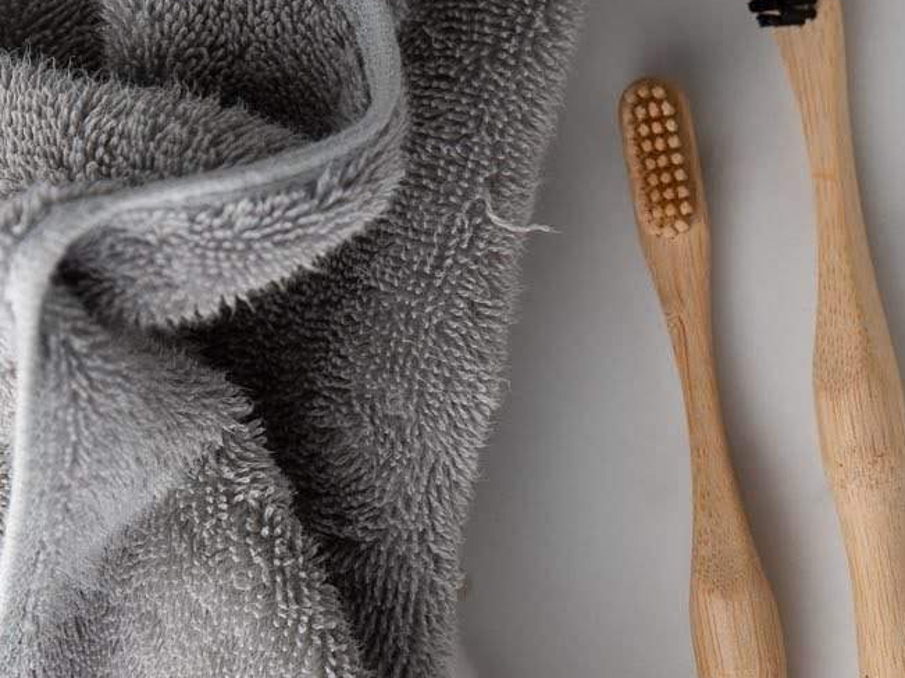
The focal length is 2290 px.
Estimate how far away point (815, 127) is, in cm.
37.5
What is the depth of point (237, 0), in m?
0.34
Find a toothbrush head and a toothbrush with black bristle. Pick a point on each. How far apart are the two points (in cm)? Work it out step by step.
Toothbrush head: pixel (661, 157), depth ≈ 37.7 cm
Toothbrush with black bristle: pixel (865, 460), depth ≈ 36.6 cm
Gap in the image plane ≈ 6.0 cm
Depth gap = 37.7 − 36.6 = 1.1 cm
Straight-line distance = √(gap in the image plane² + depth gap²) = √(6.0² + 1.1²) = 6.1 cm
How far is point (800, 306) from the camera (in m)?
0.38
